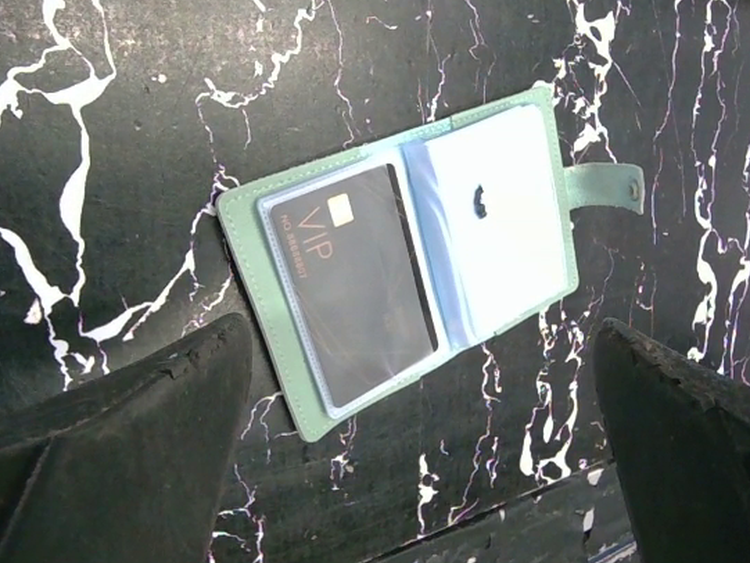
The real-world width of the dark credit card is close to 5.3 centimeters.
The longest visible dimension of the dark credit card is 8.4 centimeters.
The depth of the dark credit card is 22.6 centimeters.
